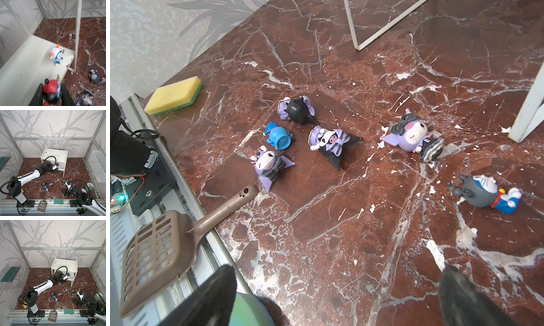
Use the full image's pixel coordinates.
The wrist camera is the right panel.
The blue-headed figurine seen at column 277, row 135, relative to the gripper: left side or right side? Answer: left
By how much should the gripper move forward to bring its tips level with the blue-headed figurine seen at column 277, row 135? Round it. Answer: approximately 24 cm
